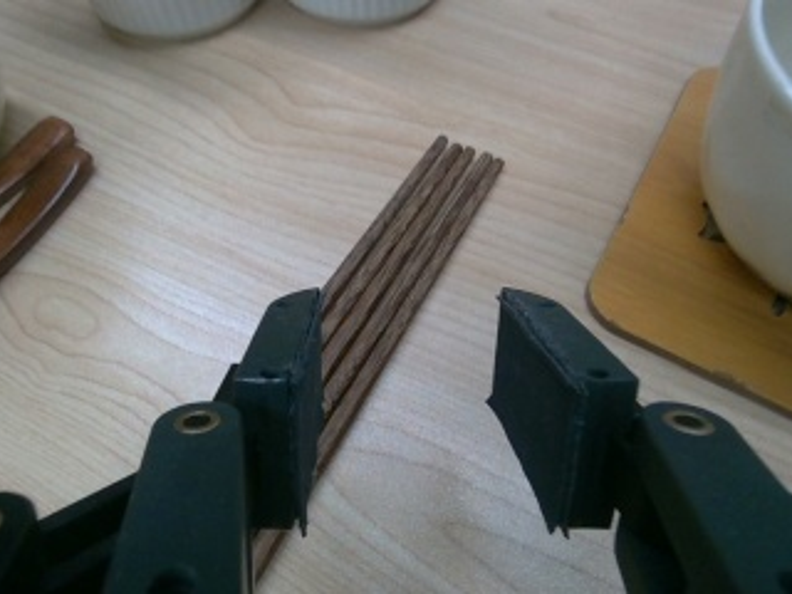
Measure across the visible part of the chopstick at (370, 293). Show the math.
True size ≈ 2.9 cm
Endpoints: (335, 273), (412, 318)
Size in the image = √((412 - 335)² + (318 - 273)²) = 89 px
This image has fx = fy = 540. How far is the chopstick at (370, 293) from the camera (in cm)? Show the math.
Distance from the camera = focal length · true size / size in the image = 540 · 2.9 / 89 = 17.6 cm
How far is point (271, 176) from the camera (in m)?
0.201
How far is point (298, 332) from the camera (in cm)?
8.5
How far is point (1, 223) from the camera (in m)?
0.186
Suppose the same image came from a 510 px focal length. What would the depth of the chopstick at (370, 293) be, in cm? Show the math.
Distance from the camera = focal length · true size / size in the image = 510 · 2.9 / 89 = 16.6 cm
